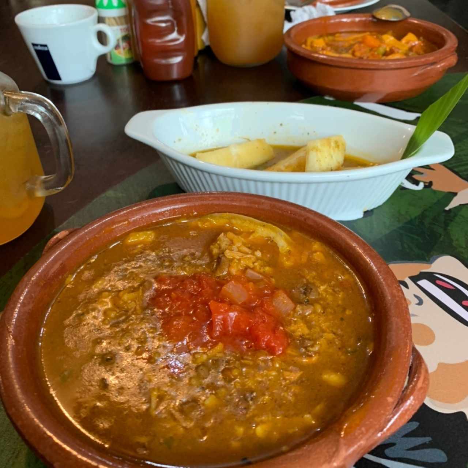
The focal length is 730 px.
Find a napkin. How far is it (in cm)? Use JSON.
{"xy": [308, 14], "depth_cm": 87.9}
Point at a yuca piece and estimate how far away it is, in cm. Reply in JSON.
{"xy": [314, 156], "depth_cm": 56.2}
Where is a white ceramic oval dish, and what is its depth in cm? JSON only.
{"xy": [293, 132], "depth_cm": 63.1}
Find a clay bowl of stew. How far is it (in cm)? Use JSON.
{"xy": [370, 70], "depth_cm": 69.6}
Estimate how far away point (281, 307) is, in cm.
44.9
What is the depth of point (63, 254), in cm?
46.2
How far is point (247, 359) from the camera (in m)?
0.43
